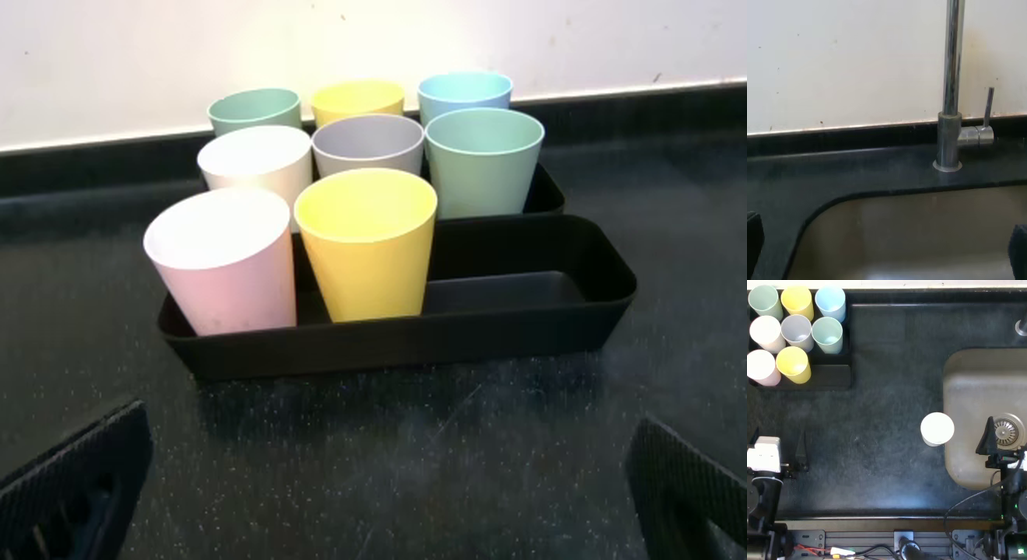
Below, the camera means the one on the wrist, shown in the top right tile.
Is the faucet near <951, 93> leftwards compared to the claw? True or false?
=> false
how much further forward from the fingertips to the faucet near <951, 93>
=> 30.9 cm
